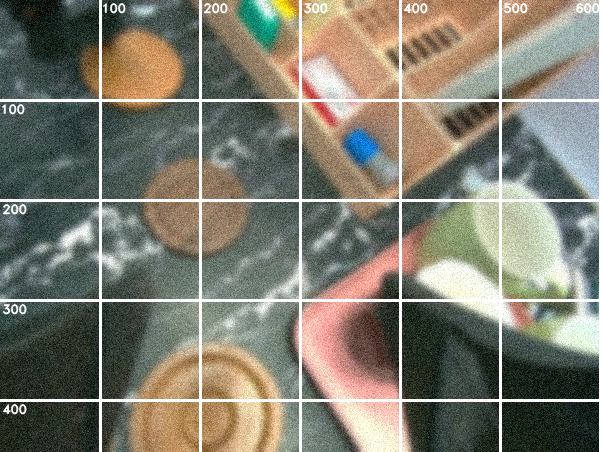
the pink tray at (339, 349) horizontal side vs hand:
right
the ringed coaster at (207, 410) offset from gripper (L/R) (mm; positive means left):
50
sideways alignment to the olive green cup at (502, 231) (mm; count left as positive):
-193
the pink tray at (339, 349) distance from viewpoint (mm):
345
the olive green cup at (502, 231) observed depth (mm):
343
